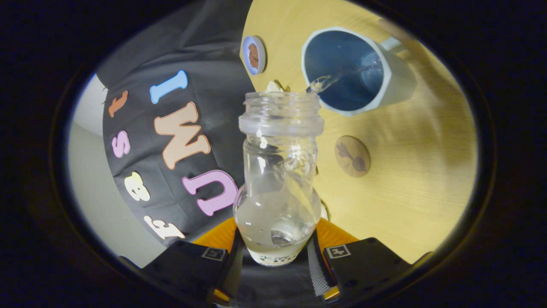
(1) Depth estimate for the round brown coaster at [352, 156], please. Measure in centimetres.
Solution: 24 cm
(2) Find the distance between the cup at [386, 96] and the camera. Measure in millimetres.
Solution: 61 mm
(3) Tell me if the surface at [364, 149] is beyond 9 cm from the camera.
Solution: yes
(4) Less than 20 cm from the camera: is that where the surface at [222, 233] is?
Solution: yes
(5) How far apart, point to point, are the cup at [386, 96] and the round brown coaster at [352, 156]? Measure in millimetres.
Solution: 195 mm
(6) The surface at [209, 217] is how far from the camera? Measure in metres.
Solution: 0.78 m
